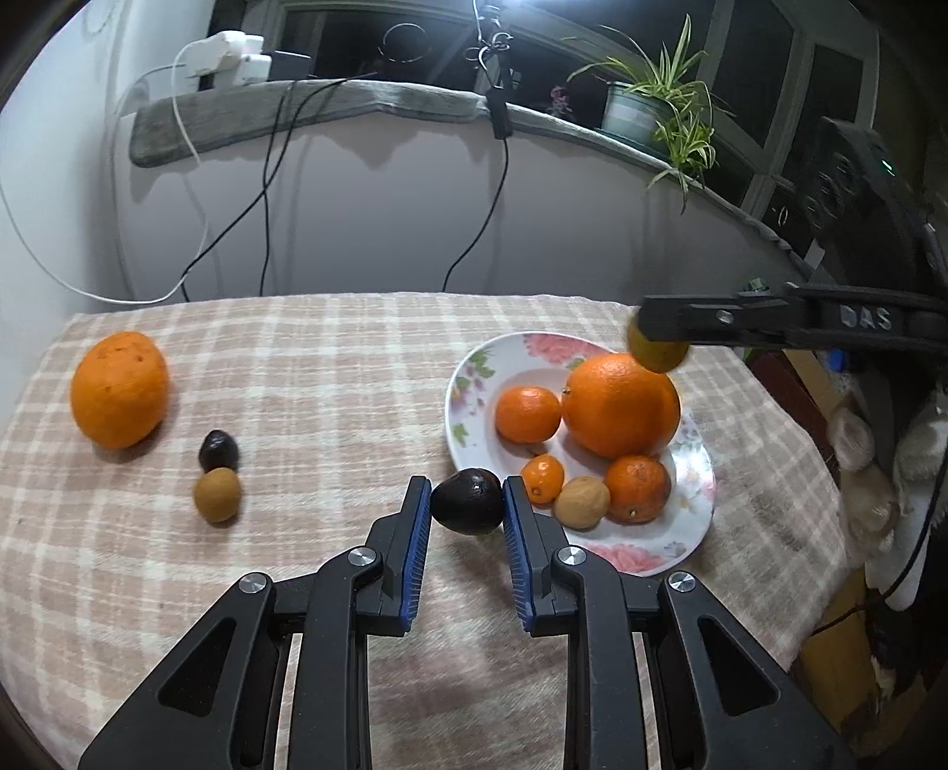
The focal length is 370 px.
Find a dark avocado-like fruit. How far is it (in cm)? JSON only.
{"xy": [467, 501], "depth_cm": 10.7}
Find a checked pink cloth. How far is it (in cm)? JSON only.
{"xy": [332, 368], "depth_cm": 23.4}
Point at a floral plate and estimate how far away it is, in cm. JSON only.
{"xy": [693, 522], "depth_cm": 16.7}
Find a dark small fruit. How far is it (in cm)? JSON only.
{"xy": [218, 449], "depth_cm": 15.1}
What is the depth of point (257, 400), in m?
0.199
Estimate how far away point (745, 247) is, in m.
0.577
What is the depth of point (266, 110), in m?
0.254
